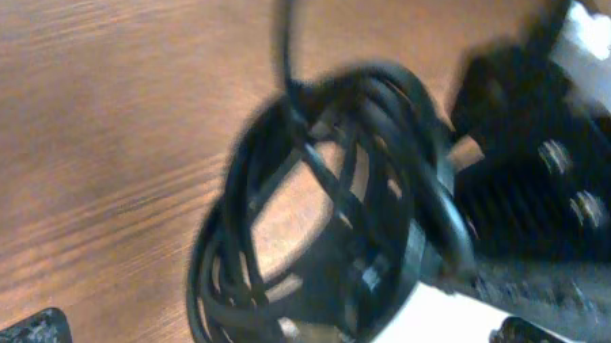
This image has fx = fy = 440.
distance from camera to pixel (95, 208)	323 mm
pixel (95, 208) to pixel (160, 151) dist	67 mm
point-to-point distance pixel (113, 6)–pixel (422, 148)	358 mm
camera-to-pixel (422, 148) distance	120 mm
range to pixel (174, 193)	349 mm
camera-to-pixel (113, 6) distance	382 mm
